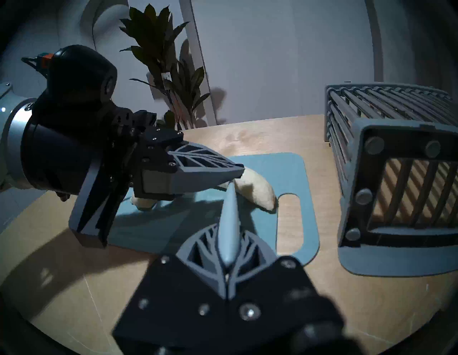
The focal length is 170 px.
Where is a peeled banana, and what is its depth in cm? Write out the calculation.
Position in the image: (256, 193)
Endpoints: (249, 200), (264, 178)
Size in pixels = sqrt((264 - 249)**2 + (200 - 178)**2) = 27 px
Actual size ~ 2.6 cm
Depth = focal length * actual size / size in pixels = 170 * 2.6 / 27 = 16.4 cm
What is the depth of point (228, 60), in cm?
138.2
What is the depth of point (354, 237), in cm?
10.6
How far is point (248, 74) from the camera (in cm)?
139.8
